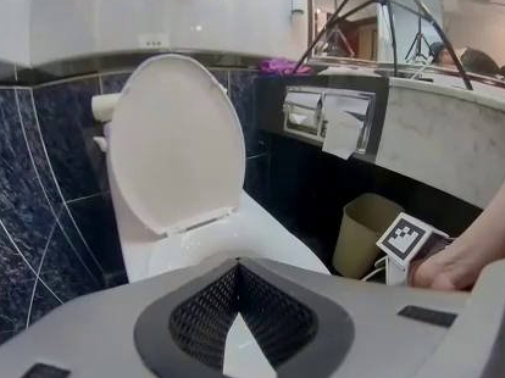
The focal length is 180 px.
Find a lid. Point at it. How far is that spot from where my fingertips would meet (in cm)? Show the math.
Where the fingertips would meet: at (246, 250), depth ≈ 11.0 cm
Lid: at (176, 143), depth ≈ 45.4 cm
Forward = object depth − fingertip depth = 45.4 − 11.0 = 34.4 cm
Right of the fingertips ≈ -15.4 cm
Down from the fingertips ≈ -11.1 cm
Distance = √(forward² + right² + down²) = √(34.4² + (-15.4)² + (-11.1)²) = 39.3 cm
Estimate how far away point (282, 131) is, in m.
0.688
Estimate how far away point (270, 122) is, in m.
0.736
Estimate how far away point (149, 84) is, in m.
0.399
